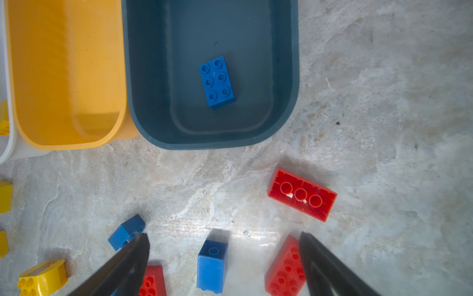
Direction to move the gripper sideways, away from the long red lego seen at <298, 192>: left.
best vertical move in the frame to get closer to the blue lego seen at <214, 73>: up
Since the blue lego seen at <214, 73> won't move, the yellow tub seen at <64, 36> must go to the right in the image to meet it.
